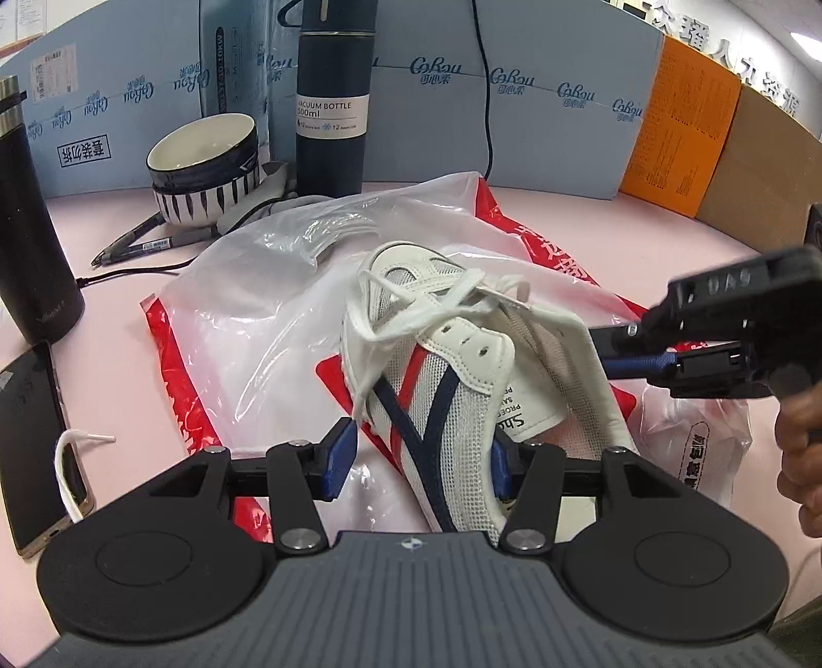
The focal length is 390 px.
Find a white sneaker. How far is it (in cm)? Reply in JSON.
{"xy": [446, 360], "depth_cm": 14.8}
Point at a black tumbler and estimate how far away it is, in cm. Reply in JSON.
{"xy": [338, 29], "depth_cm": 23.3}
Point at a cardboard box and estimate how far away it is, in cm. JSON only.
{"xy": [694, 96], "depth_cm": 39.5}
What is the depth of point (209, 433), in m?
0.18
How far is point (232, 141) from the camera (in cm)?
33.1
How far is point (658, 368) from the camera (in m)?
0.18
